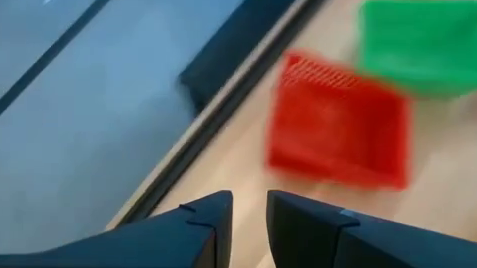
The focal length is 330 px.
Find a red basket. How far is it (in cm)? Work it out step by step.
Position in the image: (339, 127)
Edges: (274, 108), (408, 134)
Span in pixels = sqrt((408 - 274)^2 + (134 - 108)^2) = 136 px
Real span: about 15.9 cm
Depth = focal length * real span / span in pixels = 330 * 15.9 / 136 = 38.6 cm
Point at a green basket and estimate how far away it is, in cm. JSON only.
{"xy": [430, 36], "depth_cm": 44.7}
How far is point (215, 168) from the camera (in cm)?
44.1
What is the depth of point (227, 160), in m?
0.443
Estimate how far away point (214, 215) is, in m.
0.075
